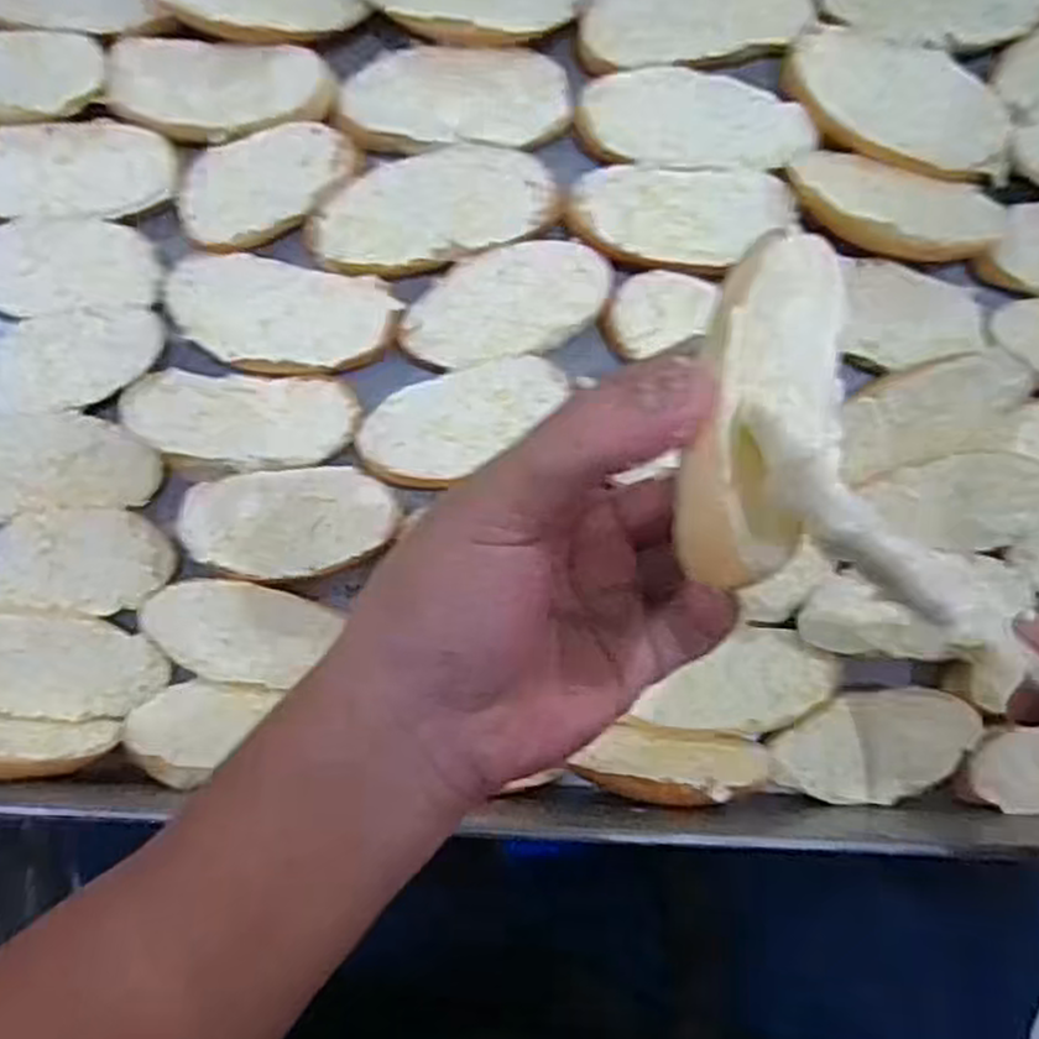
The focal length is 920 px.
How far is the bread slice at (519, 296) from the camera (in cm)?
37.8
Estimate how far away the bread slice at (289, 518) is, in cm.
38.5
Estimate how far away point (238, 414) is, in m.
0.381
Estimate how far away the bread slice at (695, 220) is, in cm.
37.6
